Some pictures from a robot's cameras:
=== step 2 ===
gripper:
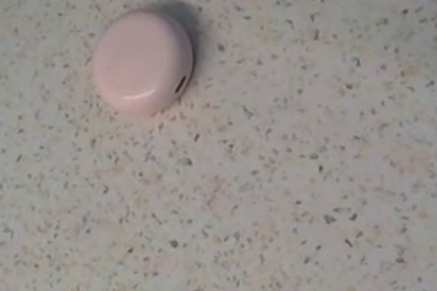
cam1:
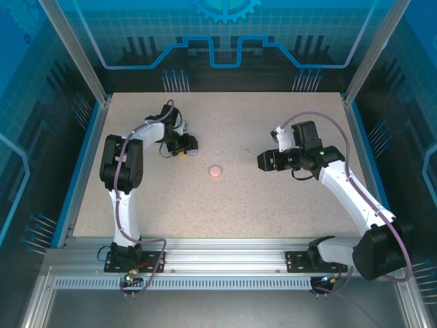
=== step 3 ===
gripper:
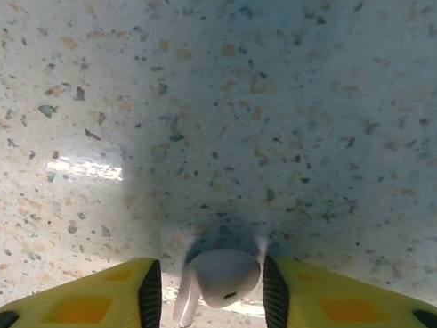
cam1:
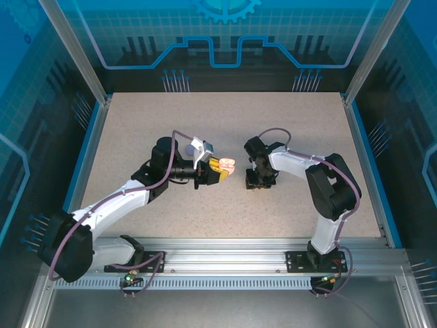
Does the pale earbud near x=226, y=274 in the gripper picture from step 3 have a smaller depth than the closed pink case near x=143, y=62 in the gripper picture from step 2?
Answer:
yes
